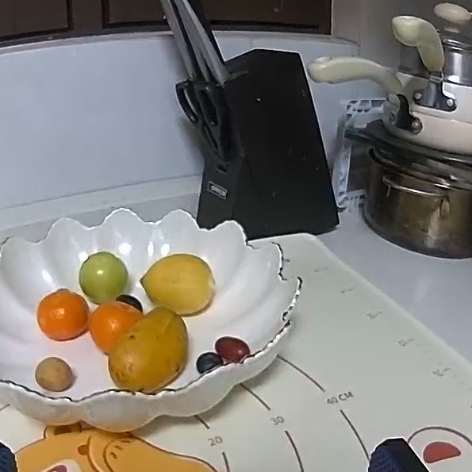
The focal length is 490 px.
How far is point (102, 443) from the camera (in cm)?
33.4
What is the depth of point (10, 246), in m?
0.45
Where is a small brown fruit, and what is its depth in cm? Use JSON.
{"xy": [53, 373], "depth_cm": 35.7}
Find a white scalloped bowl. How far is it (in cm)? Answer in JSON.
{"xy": [25, 278], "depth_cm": 46.0}
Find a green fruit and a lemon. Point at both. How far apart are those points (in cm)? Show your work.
Green fruit: at (103, 274), depth: about 45.1 cm
Lemon: at (176, 282), depth: about 42.3 cm
Difference in the image plane: about 7.0 cm
Depth difference = 45.1 - 42.3 = 2.8 cm
Distance = sqrt(difference in the image plane^2 + depth difference^2) = sqrt(7.0^2 + 2.8^2) = 7.5 cm
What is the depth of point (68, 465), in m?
0.32
